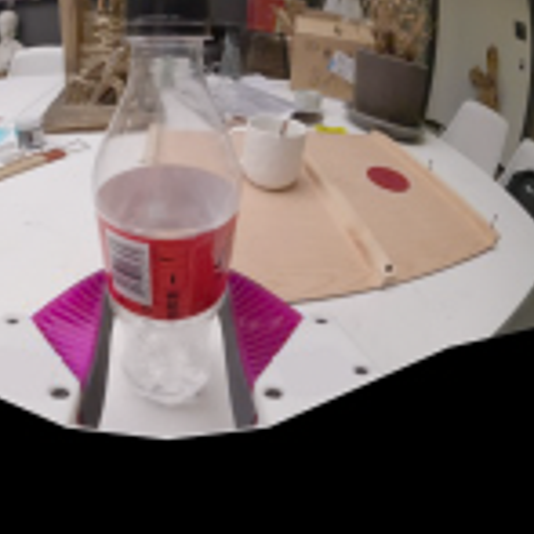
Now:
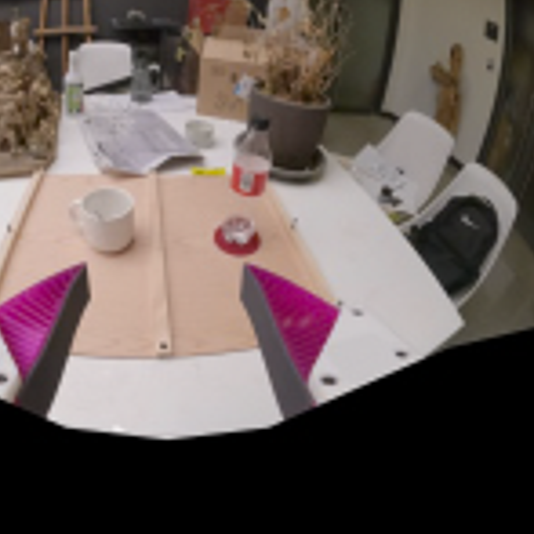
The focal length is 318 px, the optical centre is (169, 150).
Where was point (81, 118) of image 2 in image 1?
[175, 90]
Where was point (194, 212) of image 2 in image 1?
[338, 158]
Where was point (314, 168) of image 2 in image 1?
[418, 131]
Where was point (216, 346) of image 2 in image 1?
[423, 268]
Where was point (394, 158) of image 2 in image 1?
[456, 147]
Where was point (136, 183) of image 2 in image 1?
hidden
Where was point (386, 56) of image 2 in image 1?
[428, 63]
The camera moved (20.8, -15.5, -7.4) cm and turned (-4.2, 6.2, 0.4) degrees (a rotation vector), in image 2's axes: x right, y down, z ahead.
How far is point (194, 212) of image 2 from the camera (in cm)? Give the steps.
Match in image 1: (338, 158)
Lens distortion: too large to triangulate
Depth ≈ 64.5 cm
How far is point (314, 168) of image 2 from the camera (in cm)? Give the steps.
Match in image 1: (418, 131)
Lens distortion: too large to triangulate
Depth ≈ 79.2 cm
